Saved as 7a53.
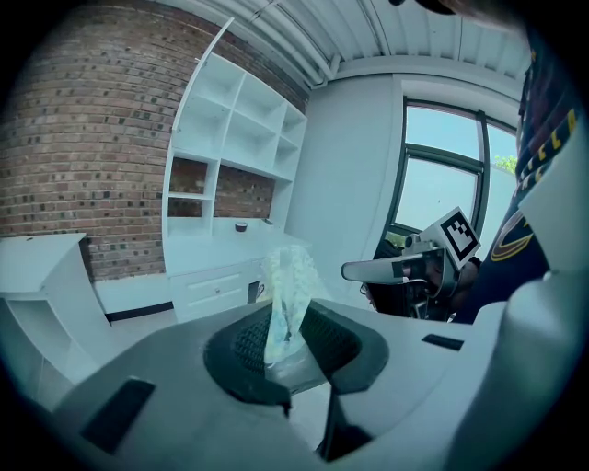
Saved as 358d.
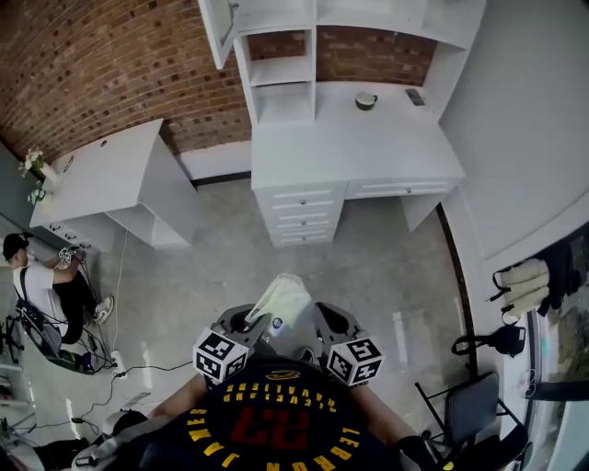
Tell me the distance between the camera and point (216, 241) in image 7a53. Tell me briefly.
Around 0.808 metres.
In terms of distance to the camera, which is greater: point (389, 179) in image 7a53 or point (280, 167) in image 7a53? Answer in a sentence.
The more distant is point (280, 167) in image 7a53.
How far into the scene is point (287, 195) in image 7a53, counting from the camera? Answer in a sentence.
Point (287, 195) in image 7a53 sits about 1.349 metres away.
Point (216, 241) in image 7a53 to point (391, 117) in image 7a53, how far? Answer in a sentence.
That's roughly 1.864 metres.
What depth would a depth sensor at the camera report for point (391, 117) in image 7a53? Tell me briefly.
Somewhere near 0.956 metres.
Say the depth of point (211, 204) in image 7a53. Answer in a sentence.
Its depth is about 0.801 metres.
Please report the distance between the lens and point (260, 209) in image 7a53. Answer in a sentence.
The camera is 1.514 metres from point (260, 209) in image 7a53.
